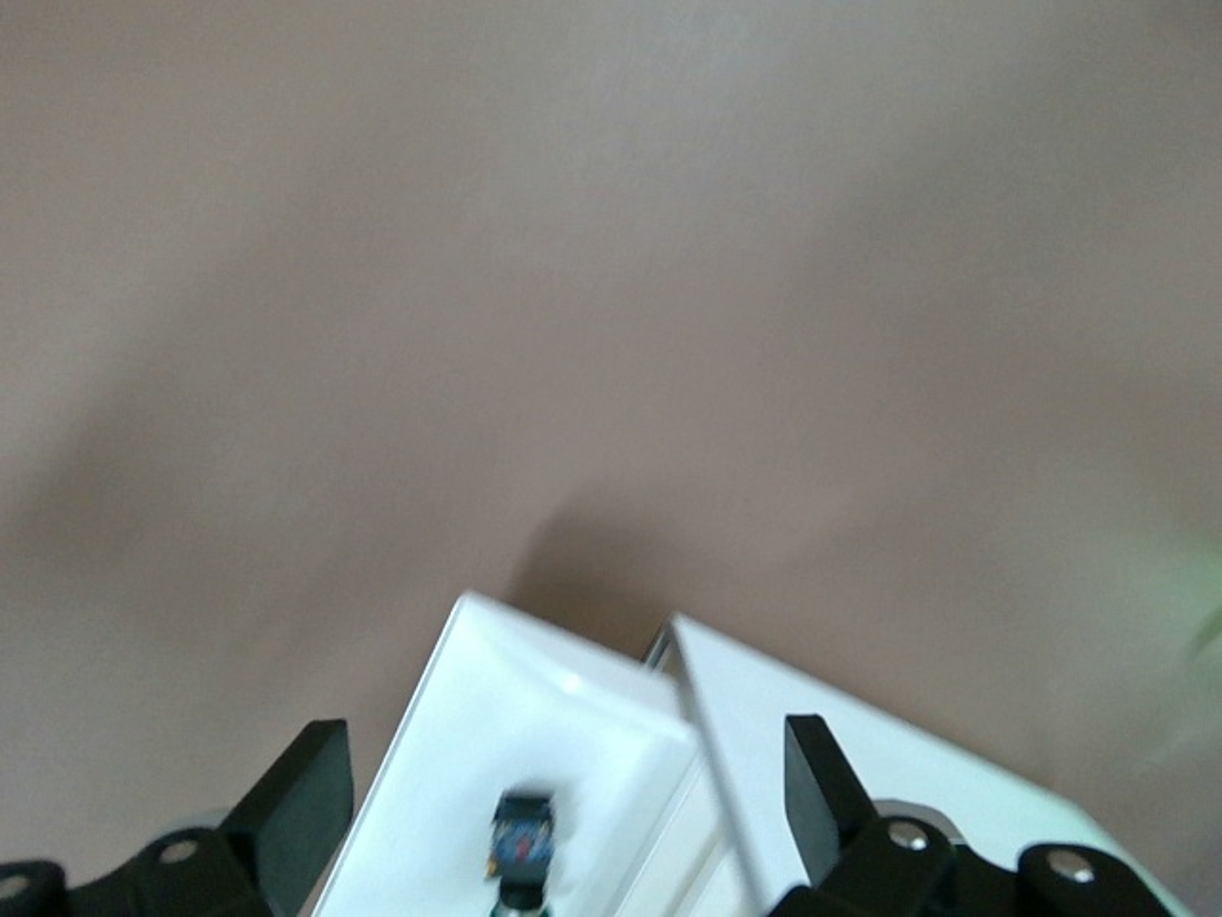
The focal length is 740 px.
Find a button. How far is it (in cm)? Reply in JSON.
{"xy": [520, 837], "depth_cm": 42.8}
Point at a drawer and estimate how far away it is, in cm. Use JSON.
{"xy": [575, 698], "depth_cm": 44.1}
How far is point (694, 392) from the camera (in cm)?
49.1
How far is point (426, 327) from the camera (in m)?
0.47
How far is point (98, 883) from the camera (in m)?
0.11
